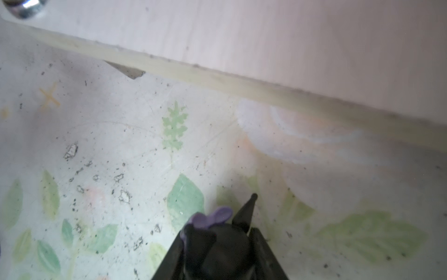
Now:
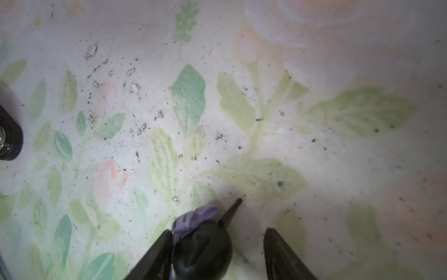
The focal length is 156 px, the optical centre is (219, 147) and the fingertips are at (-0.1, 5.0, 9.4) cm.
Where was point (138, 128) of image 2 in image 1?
[134, 242]
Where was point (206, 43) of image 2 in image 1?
[199, 152]
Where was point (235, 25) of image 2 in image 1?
[229, 135]
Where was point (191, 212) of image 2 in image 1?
out of view
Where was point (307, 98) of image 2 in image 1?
[314, 219]
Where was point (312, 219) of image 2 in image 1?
out of view
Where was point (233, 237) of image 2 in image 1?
out of view
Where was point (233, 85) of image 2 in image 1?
[233, 201]
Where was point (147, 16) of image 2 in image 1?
[130, 117]
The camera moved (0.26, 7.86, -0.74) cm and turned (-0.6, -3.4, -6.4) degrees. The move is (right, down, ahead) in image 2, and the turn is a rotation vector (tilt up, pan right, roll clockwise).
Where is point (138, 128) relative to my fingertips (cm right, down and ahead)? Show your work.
In image 1: (134, 242)
Lens distortion: small
With the camera's turn undone = (134, 242) rotated by (0.6, 3.4, 6.4) degrees = (137, 228)
Shift in y = 228 - 128 = 100 px
Pixels from centre = 228 - 147 = 81 px
Depth = (focal length * move down - pixels from centre * move ahead) / shift = (156 * 7.86 - 81 * (-0.74)) / 100 = (1226.16 - (-59.94)) / 100 = 1286.1 / 100 = 12.9 cm
Right of the camera = (x - centre x) * depth / focal length = (138 - 219) * 12.9 / 156 = -6.7 cm
Down from the camera = (y - centre y) * depth / focal length = (128 - 147) * 12.9 / 156 = -1.6 cm
Offset = (right, down, depth) - fingertips = (-6.7, -1.6, 12.9) - (-0.1, 5.0, 9.4) = (-6.6, -6.6, 3.5) cm
Between the fingers? no
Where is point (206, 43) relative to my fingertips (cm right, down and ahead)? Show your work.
In image 1: (199, 152)
Lens distortion: small
With the camera's turn undone = (199, 152) rotated by (0.6, 3.4, 6.4) degrees = (208, 149)
Shift in y = 149 - 43 = 106 px
Pixels from centre = 149 - 147 = 2 px
Depth = (focal length * move down - pixels from centre * move ahead) / shift = (156 * 7.86 - 2 * (-0.74)) / 106 = (1226.16 - (-1.48)) / 106 = 1227.64 / 106 = 11.6 cm
Right of the camera ≈ -1.0 cm
Down from the camera ≈ -7.2 cm
Offset = (right, down, depth) - fingertips = (-1.0, -7.2, 11.6) - (-0.1, 5.0, 9.4) = (-0.9, -12.2, 2.2) cm
Between the fingers? no
